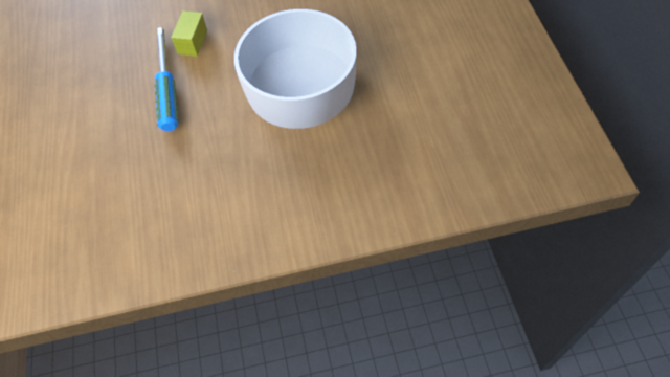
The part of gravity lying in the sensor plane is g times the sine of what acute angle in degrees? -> 31
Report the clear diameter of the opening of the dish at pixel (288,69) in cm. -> 11.8
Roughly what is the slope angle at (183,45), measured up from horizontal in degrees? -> 90
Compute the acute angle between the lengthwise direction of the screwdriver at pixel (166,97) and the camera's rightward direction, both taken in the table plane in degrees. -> 78
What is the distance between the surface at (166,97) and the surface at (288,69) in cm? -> 13.5
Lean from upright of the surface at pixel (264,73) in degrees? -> 90
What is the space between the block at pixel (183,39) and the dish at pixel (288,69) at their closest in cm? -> 6.8
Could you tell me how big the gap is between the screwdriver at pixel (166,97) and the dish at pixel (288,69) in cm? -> 7.2
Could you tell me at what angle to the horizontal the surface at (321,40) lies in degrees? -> 84
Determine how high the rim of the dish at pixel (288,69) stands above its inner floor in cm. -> 4.8
